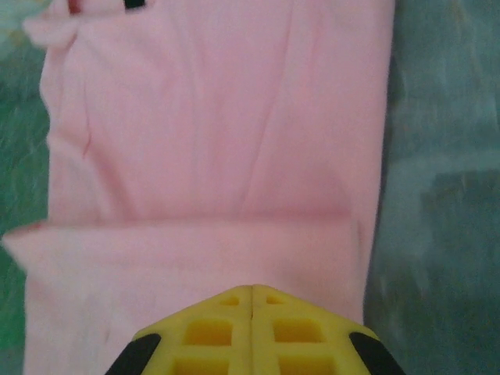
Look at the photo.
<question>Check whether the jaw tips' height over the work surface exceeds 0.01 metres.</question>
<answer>yep</answer>
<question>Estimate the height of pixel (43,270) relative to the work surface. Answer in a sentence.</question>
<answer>Its height is 0.016 metres.</answer>
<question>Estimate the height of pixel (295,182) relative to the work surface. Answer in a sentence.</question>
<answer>Its height is 0.000 metres.</answer>
